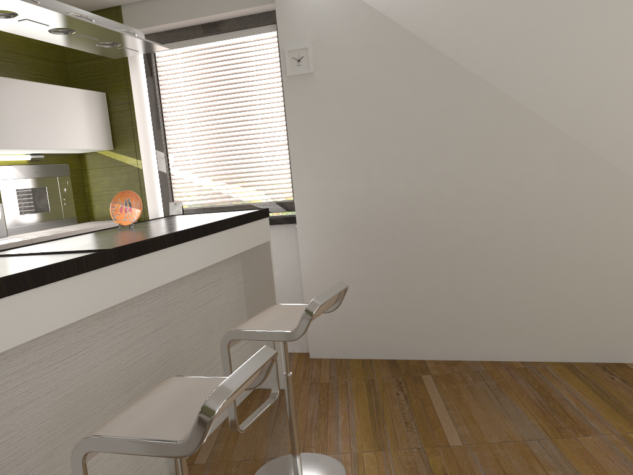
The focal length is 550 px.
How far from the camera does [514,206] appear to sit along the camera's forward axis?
3.38 m

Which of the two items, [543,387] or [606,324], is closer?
[543,387]

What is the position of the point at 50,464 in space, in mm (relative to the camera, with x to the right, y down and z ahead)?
(-906, 775, 1871)

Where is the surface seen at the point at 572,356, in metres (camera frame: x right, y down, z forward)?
(1.59, 0.74, 3.41)

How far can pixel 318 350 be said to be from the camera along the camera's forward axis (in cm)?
390

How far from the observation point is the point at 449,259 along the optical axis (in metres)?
3.54

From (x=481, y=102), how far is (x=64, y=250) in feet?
8.18

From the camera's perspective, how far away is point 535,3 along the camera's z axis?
10.4ft

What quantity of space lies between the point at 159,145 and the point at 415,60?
2.11 meters

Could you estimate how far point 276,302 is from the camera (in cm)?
336

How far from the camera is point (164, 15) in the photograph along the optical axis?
3.99m

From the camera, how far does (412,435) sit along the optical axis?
270 cm

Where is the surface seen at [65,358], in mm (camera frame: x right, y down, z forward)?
(-897, 431, 1956)

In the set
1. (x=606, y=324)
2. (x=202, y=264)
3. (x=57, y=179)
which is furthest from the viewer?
(x=57, y=179)

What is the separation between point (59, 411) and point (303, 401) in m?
1.58

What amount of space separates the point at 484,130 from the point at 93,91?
281cm

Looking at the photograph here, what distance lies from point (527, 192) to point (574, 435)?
1433mm

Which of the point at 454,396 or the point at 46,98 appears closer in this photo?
the point at 454,396

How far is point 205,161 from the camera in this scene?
4.28 metres

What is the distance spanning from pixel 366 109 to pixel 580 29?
131cm

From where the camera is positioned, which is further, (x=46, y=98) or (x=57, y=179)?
(x=57, y=179)

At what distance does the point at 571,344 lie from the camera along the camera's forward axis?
340cm

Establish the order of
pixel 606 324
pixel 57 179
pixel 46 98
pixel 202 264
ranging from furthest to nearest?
pixel 57 179 → pixel 46 98 → pixel 606 324 → pixel 202 264
